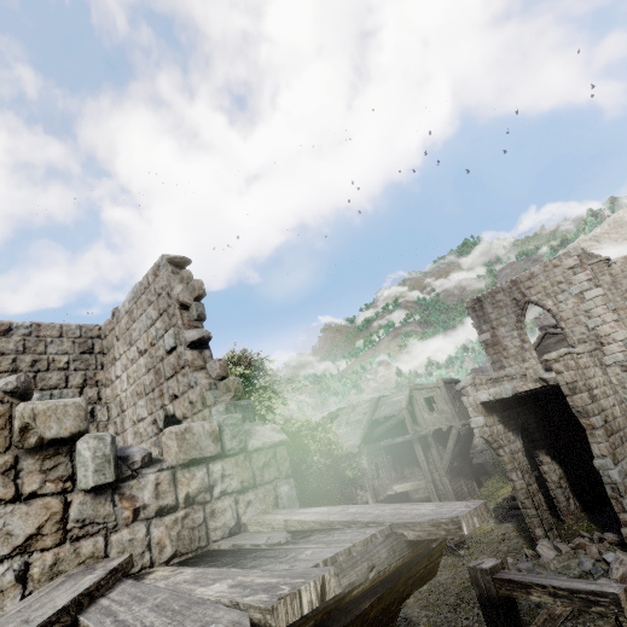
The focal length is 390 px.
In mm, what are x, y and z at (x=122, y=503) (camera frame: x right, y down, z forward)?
(-1826, 1810, 3588)

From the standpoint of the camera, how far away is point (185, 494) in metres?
4.01

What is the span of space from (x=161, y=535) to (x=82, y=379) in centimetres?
651

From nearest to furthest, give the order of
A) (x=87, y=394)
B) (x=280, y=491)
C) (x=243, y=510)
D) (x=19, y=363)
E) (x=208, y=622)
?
1. (x=208, y=622)
2. (x=243, y=510)
3. (x=280, y=491)
4. (x=19, y=363)
5. (x=87, y=394)

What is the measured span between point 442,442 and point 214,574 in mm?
27756

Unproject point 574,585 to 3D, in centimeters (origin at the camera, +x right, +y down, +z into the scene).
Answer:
(250, 263, 386)

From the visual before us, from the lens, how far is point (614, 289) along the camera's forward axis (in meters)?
17.8

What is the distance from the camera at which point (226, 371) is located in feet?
20.9

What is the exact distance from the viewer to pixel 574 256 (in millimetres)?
18650

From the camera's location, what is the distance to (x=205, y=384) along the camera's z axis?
6.20 meters

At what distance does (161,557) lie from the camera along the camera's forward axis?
3625mm

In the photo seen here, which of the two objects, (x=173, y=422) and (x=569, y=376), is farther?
(x=569, y=376)

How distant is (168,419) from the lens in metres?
6.80

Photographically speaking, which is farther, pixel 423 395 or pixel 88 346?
pixel 423 395

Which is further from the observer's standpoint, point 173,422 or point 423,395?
point 423,395

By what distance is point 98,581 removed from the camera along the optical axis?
2.63 m

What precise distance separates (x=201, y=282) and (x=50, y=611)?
18.1 ft

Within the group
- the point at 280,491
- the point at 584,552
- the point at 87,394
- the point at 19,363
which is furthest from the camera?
the point at 584,552

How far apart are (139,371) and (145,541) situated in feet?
15.9

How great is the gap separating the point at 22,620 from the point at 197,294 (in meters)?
5.32

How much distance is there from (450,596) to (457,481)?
13129 millimetres

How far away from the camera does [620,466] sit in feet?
44.6

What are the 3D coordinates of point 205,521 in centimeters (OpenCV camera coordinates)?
(-115, 221, 404)
